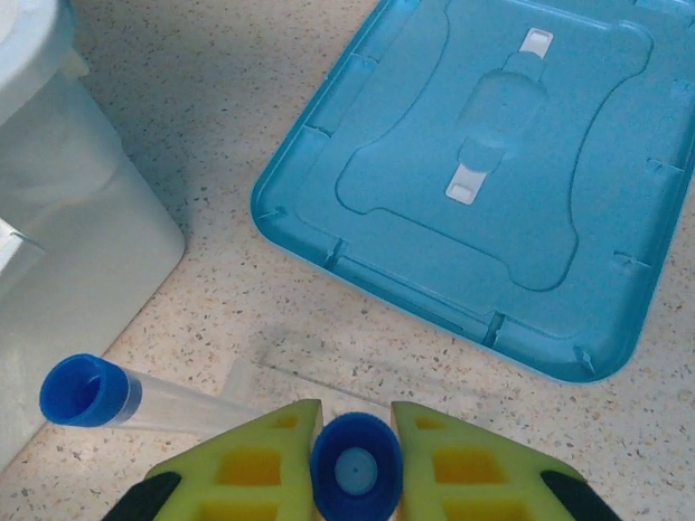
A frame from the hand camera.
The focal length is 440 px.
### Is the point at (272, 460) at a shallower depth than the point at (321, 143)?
Yes

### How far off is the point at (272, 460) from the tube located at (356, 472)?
The actual distance between the tube located at (356, 472) and the point at (272, 460) is close to 14 mm.

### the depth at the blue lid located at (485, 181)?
The blue lid located at (485, 181) is at a depth of 289 mm.

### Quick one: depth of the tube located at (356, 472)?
In camera coordinates, the tube located at (356, 472) has a depth of 71 mm.

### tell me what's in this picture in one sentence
a yellow-green gripper holds a round blue object over a speckled countertop, with a clear blue-topped tube, a whitish plastic container and a big blue lid nearby.

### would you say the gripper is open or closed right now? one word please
closed

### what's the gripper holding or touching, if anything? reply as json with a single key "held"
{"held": "round blue cap or tube top"}

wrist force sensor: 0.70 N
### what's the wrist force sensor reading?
it reads 0.70 N

